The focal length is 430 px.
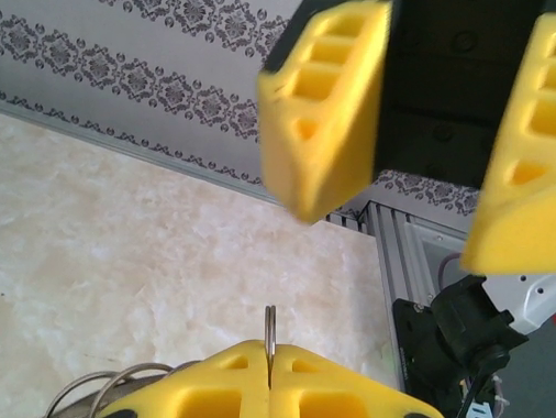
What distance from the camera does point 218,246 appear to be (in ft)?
1.879

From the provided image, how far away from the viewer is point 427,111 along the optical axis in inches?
5.84

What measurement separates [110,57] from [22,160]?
0.660ft

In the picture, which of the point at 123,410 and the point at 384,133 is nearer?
the point at 123,410

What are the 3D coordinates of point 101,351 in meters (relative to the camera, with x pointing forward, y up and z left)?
(0.417, -0.139, 0.173)

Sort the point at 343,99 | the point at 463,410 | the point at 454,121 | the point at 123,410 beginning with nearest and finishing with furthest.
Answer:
1. the point at 123,410
2. the point at 343,99
3. the point at 454,121
4. the point at 463,410

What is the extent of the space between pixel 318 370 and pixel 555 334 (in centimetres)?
76.4

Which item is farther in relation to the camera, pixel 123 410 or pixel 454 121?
pixel 454 121

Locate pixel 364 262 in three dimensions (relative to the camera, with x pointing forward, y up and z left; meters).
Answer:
(0.654, -0.080, -0.129)

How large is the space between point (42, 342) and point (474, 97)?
0.423 metres

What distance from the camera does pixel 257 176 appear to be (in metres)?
0.760

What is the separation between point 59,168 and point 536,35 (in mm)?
590

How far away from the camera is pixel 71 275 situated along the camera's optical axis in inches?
18.30

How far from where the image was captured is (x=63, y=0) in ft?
1.943

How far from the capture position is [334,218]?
0.733 meters

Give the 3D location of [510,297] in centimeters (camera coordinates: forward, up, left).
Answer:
(43.1, -8.8, -23.0)

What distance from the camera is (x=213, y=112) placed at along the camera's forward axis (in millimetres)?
688

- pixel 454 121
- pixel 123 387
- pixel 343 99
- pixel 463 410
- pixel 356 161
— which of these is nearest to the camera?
pixel 343 99

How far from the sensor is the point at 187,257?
540mm

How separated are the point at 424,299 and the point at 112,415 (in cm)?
63.3

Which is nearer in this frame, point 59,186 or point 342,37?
point 342,37

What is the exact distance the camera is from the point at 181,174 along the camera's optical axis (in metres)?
0.654
